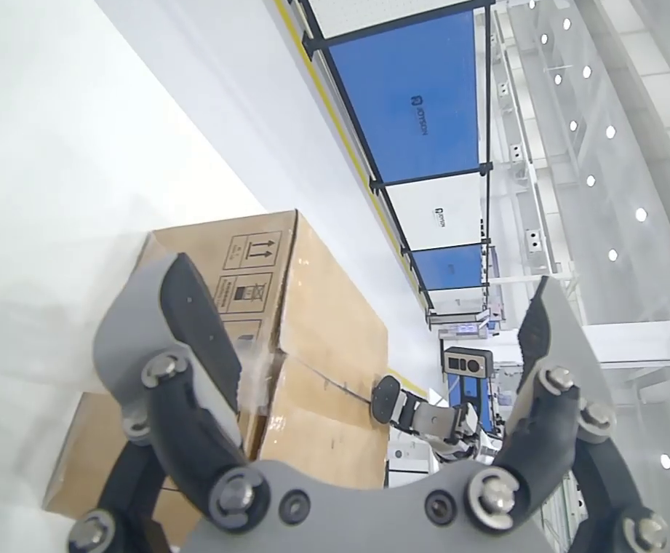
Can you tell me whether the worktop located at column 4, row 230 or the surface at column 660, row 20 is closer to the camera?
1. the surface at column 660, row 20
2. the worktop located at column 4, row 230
2. the worktop located at column 4, row 230
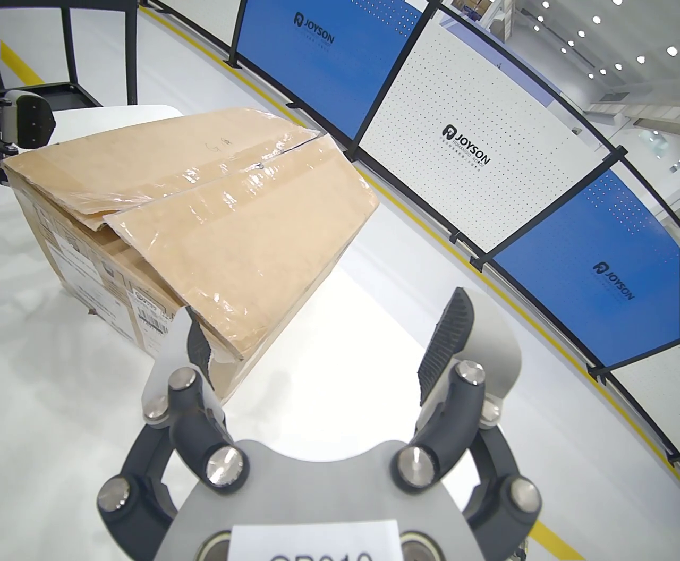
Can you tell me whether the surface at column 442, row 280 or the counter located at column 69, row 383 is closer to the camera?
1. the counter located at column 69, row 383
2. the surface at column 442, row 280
1. the counter located at column 69, row 383
